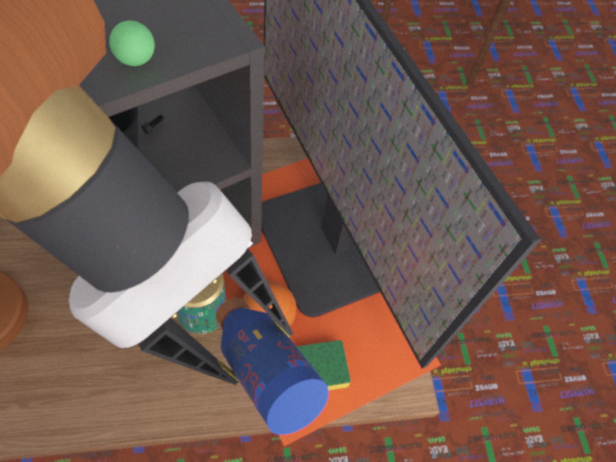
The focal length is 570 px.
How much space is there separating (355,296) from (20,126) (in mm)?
671

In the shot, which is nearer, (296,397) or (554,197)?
(296,397)

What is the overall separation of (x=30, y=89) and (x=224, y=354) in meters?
0.272

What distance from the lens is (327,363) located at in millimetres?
797

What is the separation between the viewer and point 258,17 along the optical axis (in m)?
2.249

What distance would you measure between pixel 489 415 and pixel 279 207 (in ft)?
3.174

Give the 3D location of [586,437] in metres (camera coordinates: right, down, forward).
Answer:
(0.752, 0.559, 1.526)

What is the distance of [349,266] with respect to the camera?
0.897 metres

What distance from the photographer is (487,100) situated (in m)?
2.126

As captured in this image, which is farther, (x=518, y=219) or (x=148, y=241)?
(x=518, y=219)

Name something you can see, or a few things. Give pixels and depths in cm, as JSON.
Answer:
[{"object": "bottle", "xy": [270, 368], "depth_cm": 41.3}, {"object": "monitor", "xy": [381, 180], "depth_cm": 62.6}, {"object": "ball", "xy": [131, 43], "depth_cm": 50.8}]

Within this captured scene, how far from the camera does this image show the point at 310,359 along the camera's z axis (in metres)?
0.797

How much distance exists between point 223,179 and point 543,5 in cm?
224.5

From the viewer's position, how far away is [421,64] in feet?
7.192

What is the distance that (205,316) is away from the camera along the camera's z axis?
2.545ft

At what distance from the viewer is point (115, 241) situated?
30.0 cm

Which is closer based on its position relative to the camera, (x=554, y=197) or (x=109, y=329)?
(x=109, y=329)

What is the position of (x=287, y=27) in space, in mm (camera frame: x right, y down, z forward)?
(-27, -268, 745)
